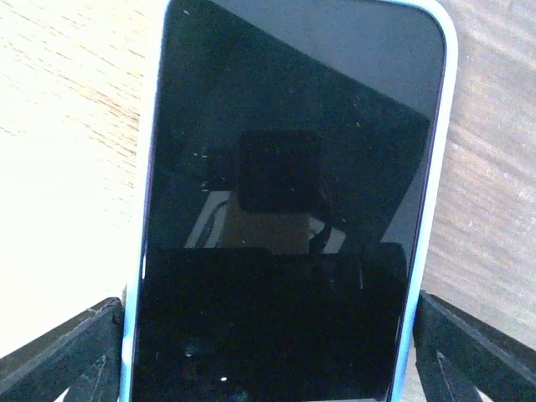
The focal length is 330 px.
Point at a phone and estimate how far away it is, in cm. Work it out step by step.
Location: (295, 125)
Edges: (138, 189), (432, 213)
Span in the image = √((432 - 138)² + (213 - 189)²) = 295 px
True span ≈ 7.9 cm
Depth = focal length × true span / span in the image = 330 × 7.9 / 295 = 8.8 cm
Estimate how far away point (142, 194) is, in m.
0.085
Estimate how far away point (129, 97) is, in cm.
9.1
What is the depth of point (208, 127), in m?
0.085
